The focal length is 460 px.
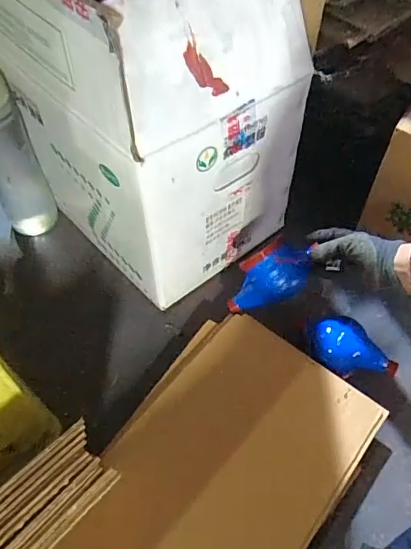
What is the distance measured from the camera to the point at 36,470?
15.85 inches

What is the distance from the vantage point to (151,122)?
0.511 m

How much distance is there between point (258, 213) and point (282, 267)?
0.511 ft

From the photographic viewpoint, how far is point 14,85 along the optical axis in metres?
0.678

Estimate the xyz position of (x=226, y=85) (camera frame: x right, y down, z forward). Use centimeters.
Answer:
(2.6, -22.2, 55.3)

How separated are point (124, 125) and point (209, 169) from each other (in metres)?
0.145

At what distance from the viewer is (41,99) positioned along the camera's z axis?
0.632m

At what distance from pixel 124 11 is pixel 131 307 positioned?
0.475 m

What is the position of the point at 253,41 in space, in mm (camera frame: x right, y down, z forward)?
(59, -279, 563)

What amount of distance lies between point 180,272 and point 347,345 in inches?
10.90

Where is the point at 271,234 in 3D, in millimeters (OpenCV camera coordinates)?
(127, -75, 866)

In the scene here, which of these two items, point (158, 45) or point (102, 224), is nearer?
point (158, 45)

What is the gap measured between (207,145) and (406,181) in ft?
0.971

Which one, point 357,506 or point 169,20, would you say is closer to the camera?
point 169,20

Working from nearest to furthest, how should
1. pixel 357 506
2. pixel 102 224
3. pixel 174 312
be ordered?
pixel 357 506
pixel 102 224
pixel 174 312

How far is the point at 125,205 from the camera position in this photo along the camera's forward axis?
61.4 cm

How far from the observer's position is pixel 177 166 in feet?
1.831

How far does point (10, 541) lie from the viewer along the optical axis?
367mm

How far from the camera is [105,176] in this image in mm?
606

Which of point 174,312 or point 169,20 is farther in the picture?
point 174,312

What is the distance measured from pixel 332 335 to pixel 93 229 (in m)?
0.429

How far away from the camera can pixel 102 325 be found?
82.1 centimetres

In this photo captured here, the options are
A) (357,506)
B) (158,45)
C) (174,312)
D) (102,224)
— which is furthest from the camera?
(174,312)
